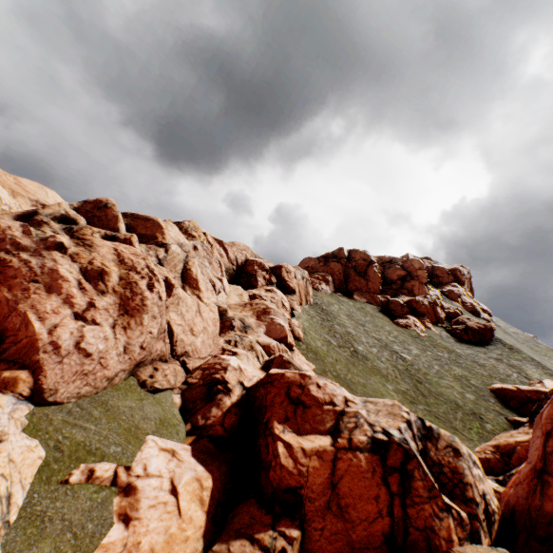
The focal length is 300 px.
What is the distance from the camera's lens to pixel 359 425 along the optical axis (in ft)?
39.5

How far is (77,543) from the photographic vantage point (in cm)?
721

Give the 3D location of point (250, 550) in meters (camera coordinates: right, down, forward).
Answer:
(-0.77, 8.04, 8.74)

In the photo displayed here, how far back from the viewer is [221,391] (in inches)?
531

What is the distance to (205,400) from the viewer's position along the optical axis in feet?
43.7

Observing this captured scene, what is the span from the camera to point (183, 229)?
1321 inches

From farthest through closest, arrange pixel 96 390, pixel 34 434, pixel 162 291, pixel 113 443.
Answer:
pixel 162 291 > pixel 96 390 > pixel 113 443 > pixel 34 434

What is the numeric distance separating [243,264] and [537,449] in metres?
34.8

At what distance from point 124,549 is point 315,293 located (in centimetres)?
4806

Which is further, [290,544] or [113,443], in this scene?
[113,443]

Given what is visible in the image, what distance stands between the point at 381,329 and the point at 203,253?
110 ft

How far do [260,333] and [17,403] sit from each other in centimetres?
1832

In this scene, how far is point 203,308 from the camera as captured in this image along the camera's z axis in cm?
1976

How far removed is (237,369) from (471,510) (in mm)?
10905

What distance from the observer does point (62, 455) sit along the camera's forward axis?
8.61 m

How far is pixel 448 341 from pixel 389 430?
4665 cm

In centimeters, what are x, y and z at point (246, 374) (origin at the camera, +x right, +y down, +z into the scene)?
(-155, 512, 1564)

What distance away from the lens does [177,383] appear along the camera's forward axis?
14157mm

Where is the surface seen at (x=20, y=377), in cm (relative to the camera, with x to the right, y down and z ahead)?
(-793, 315, 935)

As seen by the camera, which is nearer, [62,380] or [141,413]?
[62,380]

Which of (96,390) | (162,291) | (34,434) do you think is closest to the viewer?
(34,434)

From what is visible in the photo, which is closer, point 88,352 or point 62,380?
point 62,380

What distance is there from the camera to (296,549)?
29.8 feet
